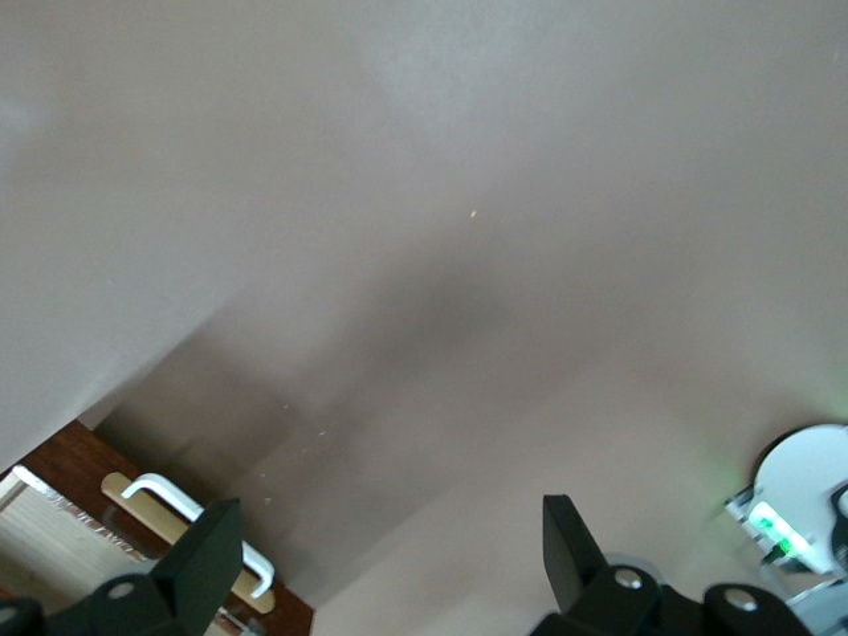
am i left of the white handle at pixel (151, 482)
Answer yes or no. no
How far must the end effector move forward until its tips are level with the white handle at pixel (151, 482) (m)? ~0.296 meters
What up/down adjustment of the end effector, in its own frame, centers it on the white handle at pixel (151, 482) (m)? 0.126 meters down
